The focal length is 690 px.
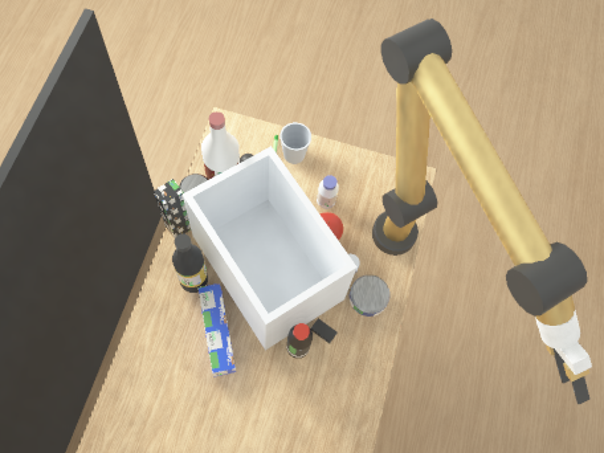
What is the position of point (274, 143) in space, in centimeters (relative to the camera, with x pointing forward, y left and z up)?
(161.1, 6.4, 19.5)

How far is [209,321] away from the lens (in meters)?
1.42

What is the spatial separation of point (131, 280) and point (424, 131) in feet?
4.67

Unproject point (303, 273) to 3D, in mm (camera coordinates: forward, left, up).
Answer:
(1502, -5, -102)

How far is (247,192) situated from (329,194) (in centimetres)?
18.0

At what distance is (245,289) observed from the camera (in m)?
1.26

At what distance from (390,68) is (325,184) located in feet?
1.43

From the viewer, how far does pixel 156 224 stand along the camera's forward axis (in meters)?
2.43

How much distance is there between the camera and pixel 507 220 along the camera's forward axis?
978 mm

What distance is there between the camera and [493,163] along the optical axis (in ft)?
3.26

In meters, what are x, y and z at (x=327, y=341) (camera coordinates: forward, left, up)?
(1.439, -0.054, -0.238)

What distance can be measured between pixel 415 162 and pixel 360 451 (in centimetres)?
58.3

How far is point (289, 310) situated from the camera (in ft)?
4.11

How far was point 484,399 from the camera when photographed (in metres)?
2.28

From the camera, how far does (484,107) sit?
2704 mm

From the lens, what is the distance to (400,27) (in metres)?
2.83

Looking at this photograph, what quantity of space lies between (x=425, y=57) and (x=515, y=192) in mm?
246

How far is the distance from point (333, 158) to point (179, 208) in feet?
1.33
